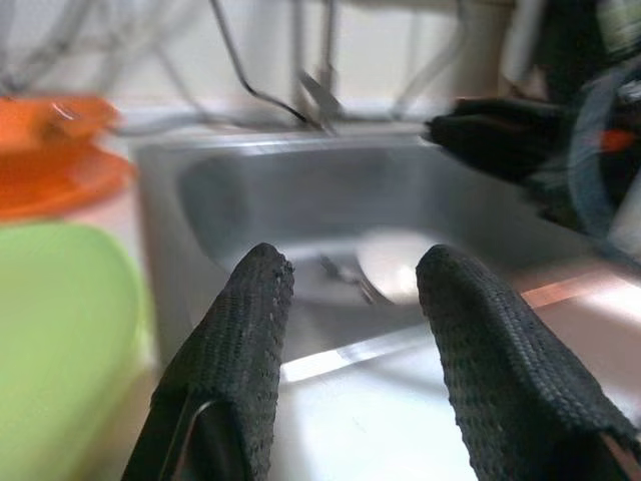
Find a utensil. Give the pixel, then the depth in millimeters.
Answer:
(335, 271), 582 millimeters

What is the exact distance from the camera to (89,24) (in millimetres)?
459

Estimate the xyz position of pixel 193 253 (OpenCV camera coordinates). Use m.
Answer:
(-0.088, 0.004, 0.271)

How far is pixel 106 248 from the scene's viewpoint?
23.8cm

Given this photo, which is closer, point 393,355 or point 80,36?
point 393,355

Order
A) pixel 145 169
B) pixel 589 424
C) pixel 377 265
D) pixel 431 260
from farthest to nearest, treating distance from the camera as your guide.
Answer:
pixel 377 265 → pixel 145 169 → pixel 431 260 → pixel 589 424

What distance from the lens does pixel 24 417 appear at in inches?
5.65

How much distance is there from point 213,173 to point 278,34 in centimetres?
23.8

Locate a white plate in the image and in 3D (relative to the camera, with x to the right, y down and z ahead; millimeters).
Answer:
(400,263), at (113, 25, 613)

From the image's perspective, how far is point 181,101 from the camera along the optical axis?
55.2 centimetres

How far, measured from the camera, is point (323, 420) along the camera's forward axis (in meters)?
0.165

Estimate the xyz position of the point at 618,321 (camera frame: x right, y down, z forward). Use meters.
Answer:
(0.179, 0.045, 0.246)

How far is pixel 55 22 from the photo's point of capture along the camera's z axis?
17.38 inches

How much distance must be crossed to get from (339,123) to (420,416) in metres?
0.541

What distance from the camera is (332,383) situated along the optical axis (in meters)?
0.181

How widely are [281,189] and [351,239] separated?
14.3 cm

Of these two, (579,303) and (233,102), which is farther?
(233,102)

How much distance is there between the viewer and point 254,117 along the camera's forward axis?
1.921 feet

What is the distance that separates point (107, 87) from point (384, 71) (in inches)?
16.31
